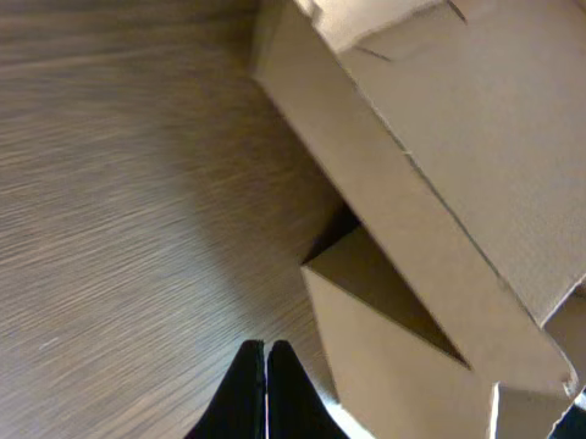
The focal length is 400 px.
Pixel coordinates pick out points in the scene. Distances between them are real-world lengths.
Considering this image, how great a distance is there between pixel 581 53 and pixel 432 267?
0.150 m

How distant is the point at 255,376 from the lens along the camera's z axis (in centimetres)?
7.2

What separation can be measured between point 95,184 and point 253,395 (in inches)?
3.93

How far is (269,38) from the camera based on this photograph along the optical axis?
0.141 m

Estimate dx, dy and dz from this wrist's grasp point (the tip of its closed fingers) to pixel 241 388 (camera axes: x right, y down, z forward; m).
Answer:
(-0.003, -0.005, -0.027)

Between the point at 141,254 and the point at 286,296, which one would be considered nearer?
the point at 141,254

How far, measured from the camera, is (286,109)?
0.499ft

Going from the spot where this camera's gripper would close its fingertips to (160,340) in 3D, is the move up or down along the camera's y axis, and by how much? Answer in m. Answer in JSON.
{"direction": "down", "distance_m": 0.019}

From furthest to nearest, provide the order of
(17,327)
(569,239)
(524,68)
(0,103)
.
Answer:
(524,68), (569,239), (17,327), (0,103)

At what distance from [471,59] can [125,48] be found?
0.141m

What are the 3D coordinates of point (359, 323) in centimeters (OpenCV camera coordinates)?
(3.1, 5.0, 19.1)

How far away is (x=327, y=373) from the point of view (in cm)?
25.5

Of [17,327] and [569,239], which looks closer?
[17,327]

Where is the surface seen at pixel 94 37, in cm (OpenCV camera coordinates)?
(-6.1, -5.7, 11.9)

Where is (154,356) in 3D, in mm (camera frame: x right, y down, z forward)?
(-60, 60, 169)

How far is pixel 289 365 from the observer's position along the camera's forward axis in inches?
3.03

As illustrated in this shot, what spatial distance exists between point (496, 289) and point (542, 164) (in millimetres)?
71

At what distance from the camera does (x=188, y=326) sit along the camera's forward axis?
176 mm

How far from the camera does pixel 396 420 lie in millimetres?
218

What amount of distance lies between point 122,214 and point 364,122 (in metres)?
0.091

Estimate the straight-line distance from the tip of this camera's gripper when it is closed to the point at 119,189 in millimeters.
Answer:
84

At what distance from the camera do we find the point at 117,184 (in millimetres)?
137

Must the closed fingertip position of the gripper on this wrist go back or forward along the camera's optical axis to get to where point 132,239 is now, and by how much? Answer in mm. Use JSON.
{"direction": "forward", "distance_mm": 52}

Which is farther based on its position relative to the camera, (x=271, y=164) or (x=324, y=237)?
(x=324, y=237)

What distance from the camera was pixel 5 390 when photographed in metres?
0.135

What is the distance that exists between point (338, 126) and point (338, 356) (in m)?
0.149

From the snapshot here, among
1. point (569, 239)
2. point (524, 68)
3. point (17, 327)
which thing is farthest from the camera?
point (524, 68)
